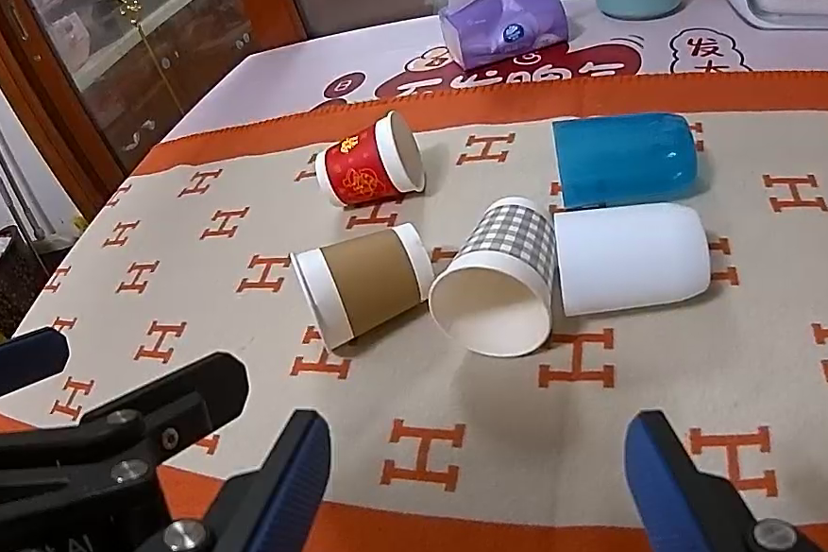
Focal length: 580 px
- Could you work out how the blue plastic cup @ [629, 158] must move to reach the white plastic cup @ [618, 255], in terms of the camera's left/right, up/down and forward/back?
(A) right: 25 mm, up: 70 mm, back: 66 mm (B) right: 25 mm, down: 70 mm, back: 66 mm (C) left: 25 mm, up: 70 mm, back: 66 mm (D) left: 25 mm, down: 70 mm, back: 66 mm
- (D) left: 25 mm, down: 70 mm, back: 66 mm
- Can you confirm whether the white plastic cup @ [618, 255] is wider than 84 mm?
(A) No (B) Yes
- (A) No
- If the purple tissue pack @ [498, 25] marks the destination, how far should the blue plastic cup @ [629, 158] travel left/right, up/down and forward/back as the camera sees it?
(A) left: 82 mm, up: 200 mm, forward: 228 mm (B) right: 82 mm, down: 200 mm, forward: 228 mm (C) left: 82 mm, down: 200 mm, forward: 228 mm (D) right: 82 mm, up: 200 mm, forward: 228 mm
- (A) left: 82 mm, up: 200 mm, forward: 228 mm
